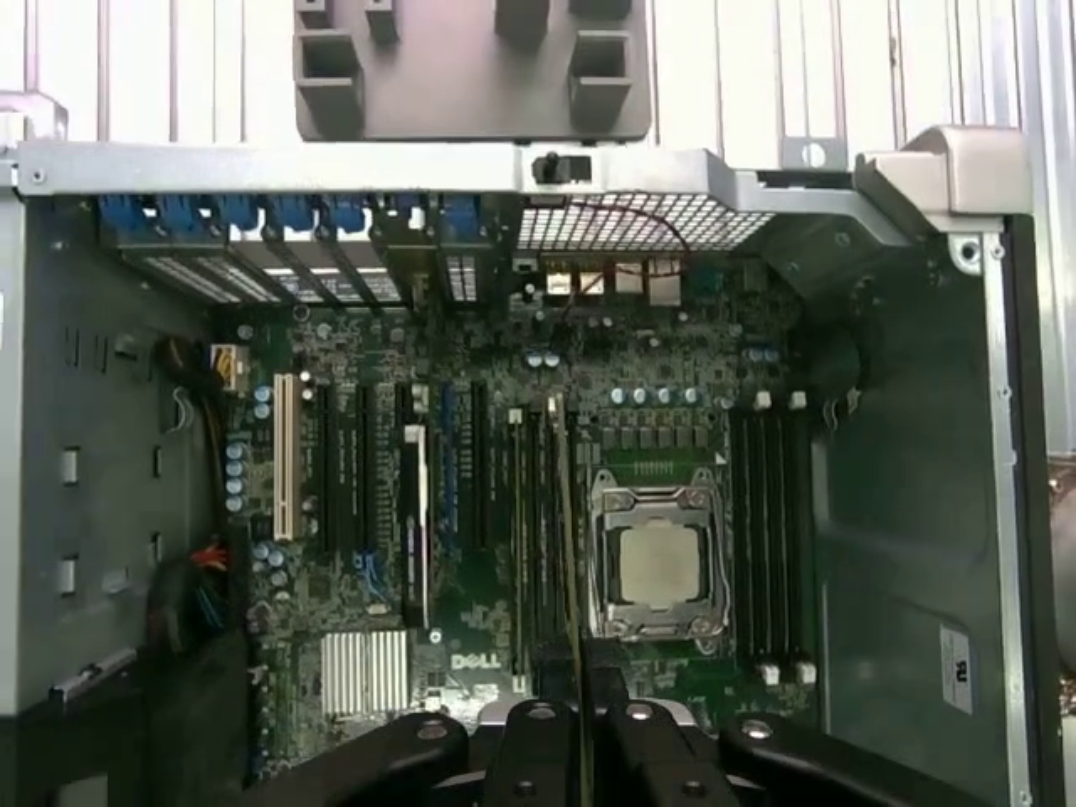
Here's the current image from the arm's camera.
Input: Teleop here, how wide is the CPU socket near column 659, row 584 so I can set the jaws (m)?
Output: 0.072
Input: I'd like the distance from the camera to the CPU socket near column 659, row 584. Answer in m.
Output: 0.359
